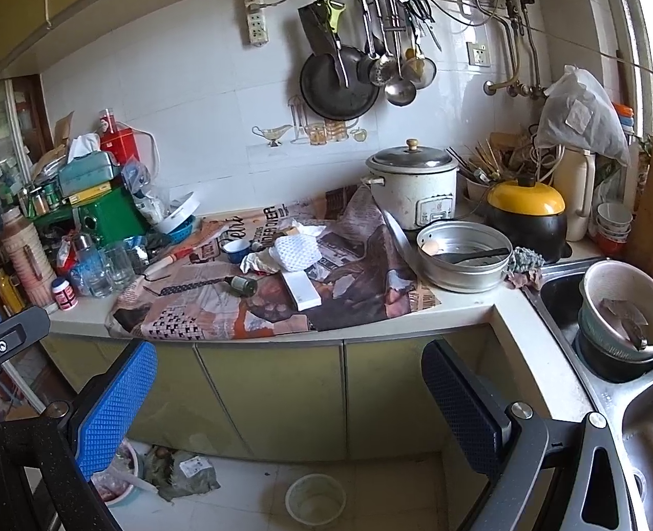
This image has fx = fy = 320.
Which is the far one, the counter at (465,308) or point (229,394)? point (229,394)
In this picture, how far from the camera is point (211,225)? approximately 101.1 centimetres
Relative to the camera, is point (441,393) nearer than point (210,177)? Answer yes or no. yes
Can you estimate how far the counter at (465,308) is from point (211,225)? approximately 82.4 centimetres
